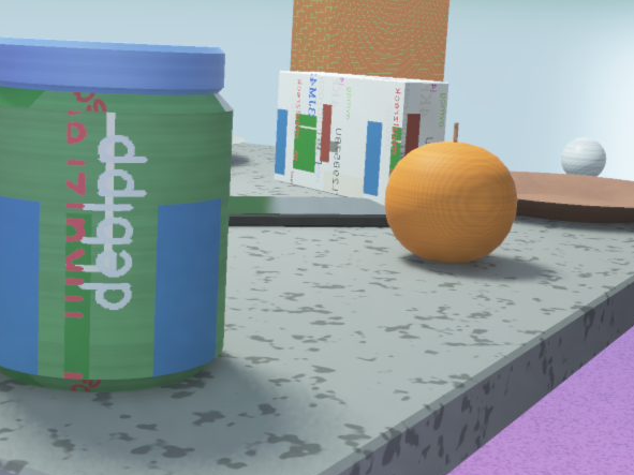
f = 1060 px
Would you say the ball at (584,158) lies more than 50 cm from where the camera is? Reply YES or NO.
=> YES
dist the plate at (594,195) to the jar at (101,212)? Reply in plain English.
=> It's about 60 cm.
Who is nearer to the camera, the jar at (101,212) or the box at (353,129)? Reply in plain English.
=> Closer: the jar
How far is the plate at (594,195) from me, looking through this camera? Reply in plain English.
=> Around 84 cm.
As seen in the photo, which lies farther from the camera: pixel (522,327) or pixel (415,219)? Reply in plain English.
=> The farther one is pixel (415,219).
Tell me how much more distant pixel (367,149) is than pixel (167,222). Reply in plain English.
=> By about 45 cm.
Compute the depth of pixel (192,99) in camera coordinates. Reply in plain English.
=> I'd estimate 32 cm.
